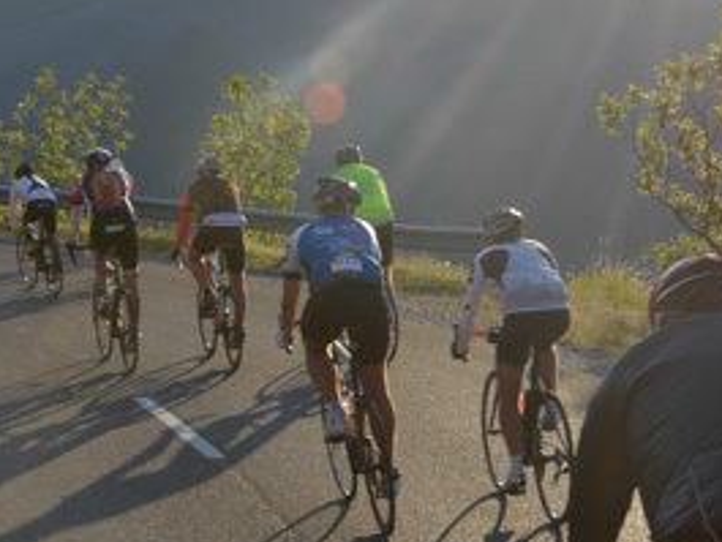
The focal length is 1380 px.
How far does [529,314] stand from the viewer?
26.2 ft

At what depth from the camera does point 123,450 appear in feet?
29.3

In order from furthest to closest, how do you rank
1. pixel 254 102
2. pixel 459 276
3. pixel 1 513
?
pixel 254 102 → pixel 459 276 → pixel 1 513

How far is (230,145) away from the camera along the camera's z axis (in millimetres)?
34241

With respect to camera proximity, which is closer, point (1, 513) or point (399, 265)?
point (1, 513)

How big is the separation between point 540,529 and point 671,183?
8.38 m

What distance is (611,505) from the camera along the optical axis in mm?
3834

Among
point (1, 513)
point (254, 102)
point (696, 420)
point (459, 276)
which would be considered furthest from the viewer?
point (254, 102)

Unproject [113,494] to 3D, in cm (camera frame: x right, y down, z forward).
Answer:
(-146, 129, 785)

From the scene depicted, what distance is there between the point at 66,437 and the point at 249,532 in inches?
101

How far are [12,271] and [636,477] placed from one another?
54.2ft

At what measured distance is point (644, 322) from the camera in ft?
52.3

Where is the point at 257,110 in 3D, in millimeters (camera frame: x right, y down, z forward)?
(-2803, -4127, 35204)

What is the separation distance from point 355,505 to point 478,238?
1423 centimetres

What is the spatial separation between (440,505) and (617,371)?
4298mm

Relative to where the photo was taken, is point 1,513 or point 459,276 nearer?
point 1,513

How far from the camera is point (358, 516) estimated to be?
7.60 meters

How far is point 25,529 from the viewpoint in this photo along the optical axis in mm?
7121

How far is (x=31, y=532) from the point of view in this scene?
7.08 metres

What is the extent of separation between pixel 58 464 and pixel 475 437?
2.84 metres

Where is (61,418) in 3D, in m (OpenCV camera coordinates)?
(-2.23, 1.08, 9.93)

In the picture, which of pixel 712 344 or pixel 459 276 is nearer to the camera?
pixel 712 344

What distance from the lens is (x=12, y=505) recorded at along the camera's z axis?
24.9 feet
